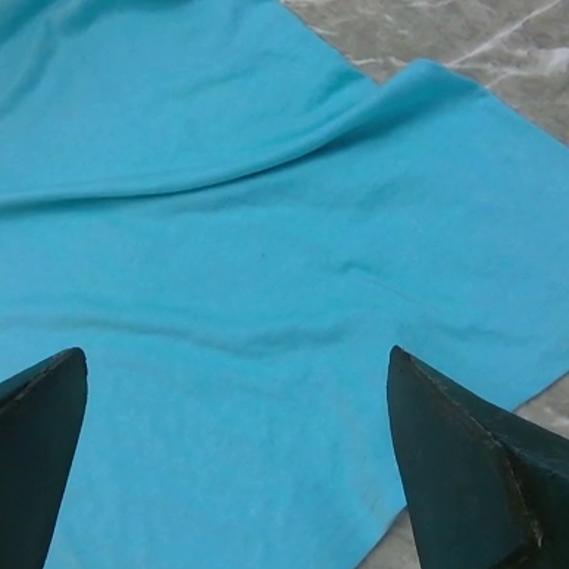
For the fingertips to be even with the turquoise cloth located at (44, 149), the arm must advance 22.9 cm.
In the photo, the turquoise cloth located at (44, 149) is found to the left of the gripper.
